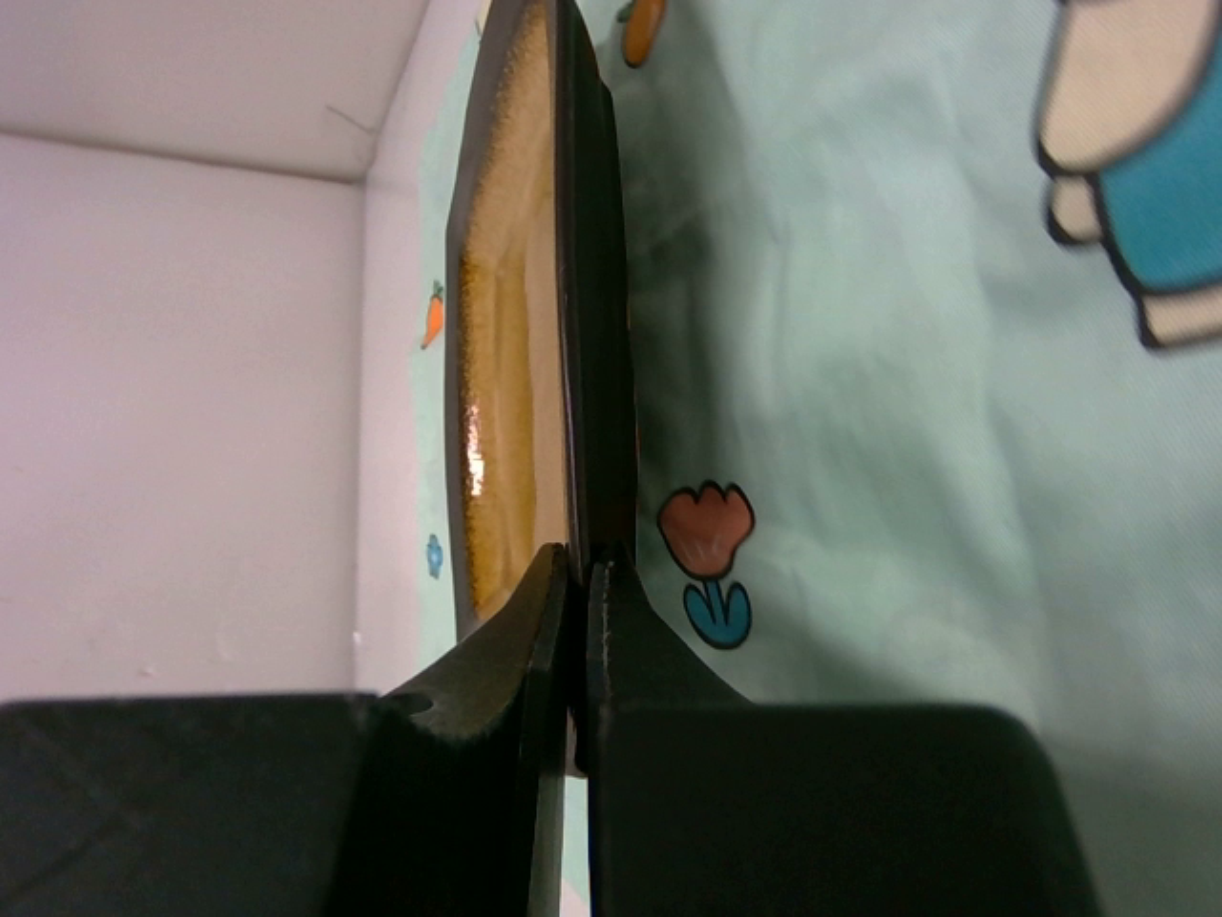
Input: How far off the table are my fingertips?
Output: I'd estimate 2.9 cm.
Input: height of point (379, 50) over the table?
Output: It's 2.0 cm up.
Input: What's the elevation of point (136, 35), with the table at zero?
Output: Its height is 17.8 cm.
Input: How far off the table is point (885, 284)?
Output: It's 0.0 cm up.
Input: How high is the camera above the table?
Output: It's 8.7 cm up.
